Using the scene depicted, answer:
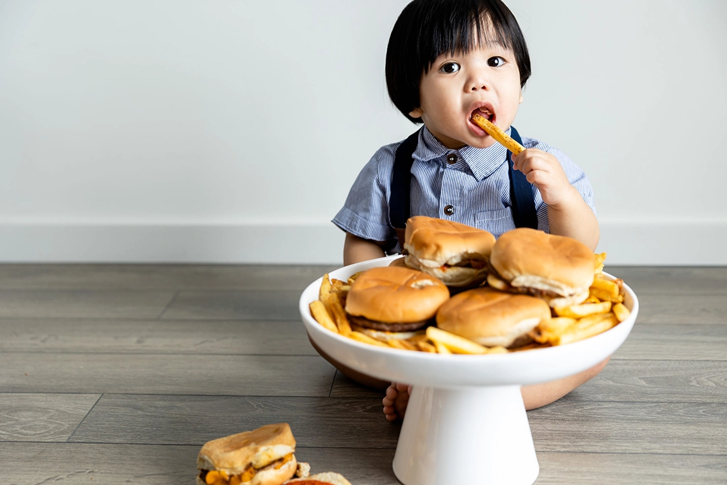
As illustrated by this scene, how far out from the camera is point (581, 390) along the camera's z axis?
42.8 inches

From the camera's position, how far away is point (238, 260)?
6.33ft

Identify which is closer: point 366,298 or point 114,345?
point 366,298

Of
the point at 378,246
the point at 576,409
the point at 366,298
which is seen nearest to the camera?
the point at 366,298

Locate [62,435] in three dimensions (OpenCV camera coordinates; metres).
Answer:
(-0.45, 0.29, 0.97)

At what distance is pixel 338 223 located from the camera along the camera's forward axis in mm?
1250

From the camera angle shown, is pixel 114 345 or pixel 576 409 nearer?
pixel 576 409

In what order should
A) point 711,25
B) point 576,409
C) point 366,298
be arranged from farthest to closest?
point 711,25
point 576,409
point 366,298

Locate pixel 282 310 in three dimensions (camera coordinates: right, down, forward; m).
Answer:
(-0.19, 0.16, 1.52)

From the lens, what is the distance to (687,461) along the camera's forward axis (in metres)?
0.87

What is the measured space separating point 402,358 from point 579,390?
591 mm

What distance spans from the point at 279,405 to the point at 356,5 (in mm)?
1118

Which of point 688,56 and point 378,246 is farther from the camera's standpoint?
point 688,56

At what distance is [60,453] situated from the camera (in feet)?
3.03

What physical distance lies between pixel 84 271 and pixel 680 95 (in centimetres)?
170

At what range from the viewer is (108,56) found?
1.83 metres

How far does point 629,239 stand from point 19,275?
5.55 ft

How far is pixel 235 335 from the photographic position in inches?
54.0

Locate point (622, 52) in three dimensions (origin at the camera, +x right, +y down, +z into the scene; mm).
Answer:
(671, -490, 1698)

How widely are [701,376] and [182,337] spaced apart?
3.23 feet

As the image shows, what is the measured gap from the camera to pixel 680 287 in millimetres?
1606

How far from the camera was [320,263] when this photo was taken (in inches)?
74.9

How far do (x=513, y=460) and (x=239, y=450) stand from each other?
33 cm
